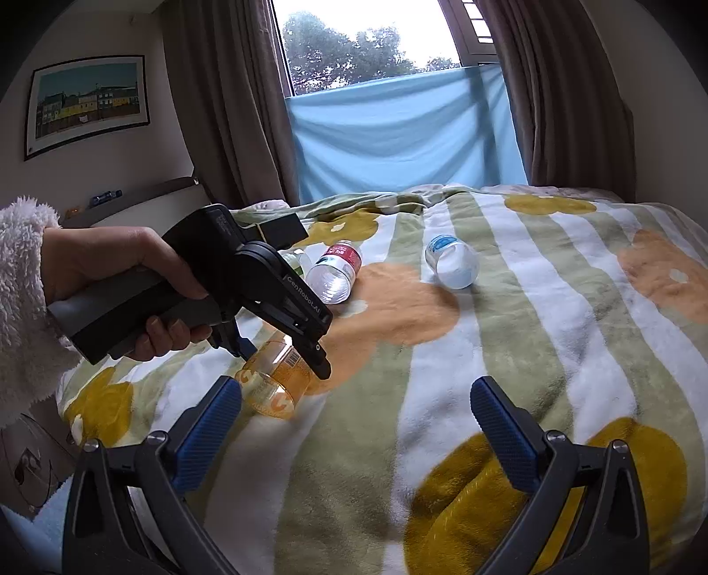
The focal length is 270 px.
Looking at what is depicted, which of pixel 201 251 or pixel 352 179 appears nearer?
pixel 201 251

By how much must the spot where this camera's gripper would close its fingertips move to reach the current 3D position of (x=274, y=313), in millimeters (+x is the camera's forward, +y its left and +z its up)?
(56, 57, 28)

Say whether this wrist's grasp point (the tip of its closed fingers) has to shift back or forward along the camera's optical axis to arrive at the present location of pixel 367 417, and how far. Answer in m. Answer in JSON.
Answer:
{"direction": "forward", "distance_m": 0.067}

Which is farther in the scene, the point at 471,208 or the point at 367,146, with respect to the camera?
the point at 367,146

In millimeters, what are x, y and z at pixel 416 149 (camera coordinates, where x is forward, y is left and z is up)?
(1054, -278, 683)

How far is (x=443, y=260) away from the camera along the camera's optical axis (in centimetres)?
31.9

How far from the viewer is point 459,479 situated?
13.4 centimetres

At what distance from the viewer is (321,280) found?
1.210 feet

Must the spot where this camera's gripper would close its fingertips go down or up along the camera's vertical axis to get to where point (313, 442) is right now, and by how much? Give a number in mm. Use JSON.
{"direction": "down", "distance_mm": 69}

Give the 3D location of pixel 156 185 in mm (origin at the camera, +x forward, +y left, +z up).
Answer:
(945, 928, 549)

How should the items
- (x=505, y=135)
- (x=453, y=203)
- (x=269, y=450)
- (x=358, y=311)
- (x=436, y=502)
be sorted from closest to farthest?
(x=436, y=502) < (x=269, y=450) < (x=358, y=311) < (x=453, y=203) < (x=505, y=135)

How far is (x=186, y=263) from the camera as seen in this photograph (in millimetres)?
138

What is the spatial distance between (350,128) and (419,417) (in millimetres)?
1260

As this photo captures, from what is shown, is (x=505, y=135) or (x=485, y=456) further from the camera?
(x=505, y=135)

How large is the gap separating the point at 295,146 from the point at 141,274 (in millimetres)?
1314

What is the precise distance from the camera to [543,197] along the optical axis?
0.508m

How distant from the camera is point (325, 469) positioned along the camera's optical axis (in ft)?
0.527

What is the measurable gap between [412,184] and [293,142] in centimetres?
59.1

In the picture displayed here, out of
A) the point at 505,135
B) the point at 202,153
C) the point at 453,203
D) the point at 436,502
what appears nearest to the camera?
the point at 436,502

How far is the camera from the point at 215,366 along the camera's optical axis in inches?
11.66

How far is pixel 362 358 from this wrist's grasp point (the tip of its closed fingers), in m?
0.138

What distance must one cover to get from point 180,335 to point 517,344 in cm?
26.7

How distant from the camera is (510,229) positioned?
0.441m

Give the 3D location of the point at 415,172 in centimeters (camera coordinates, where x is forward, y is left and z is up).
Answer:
(110.8, -27.9, 58.5)

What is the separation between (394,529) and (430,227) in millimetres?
577

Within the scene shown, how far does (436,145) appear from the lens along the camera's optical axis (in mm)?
1023

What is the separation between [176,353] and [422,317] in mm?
364
